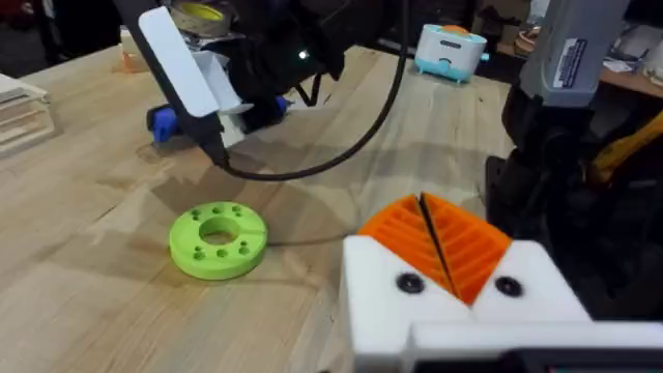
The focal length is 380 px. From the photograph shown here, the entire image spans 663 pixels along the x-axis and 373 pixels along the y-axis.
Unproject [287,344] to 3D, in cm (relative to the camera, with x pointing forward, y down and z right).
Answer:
(29.6, 12.1, -3.2)

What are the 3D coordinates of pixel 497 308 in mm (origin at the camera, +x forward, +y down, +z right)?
(110, 34, 49)

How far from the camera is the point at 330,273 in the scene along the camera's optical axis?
0.36m

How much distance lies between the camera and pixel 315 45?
34.5cm

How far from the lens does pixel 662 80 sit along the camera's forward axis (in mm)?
1388

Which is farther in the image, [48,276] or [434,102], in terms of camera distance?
[434,102]

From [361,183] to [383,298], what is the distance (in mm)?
372

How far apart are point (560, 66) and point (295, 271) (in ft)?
1.06

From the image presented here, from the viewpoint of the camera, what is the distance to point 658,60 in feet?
4.56

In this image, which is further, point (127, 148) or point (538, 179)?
point (127, 148)

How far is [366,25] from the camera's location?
339 mm

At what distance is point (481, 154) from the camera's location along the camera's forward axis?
58.5 cm

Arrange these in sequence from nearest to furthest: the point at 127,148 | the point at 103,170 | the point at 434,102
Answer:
the point at 103,170 < the point at 127,148 < the point at 434,102

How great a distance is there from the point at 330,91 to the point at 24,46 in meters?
2.91

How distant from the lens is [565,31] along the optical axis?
351 millimetres

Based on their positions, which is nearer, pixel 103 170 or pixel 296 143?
pixel 103 170

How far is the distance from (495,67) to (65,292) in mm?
1034

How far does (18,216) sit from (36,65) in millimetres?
2664

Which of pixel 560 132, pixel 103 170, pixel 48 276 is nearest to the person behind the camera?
pixel 48 276

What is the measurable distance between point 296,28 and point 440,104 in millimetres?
455

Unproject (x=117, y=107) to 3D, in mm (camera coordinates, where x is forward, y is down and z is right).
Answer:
(540, -119, -302)

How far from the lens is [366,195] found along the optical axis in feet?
1.52

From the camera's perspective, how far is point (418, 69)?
0.85 meters
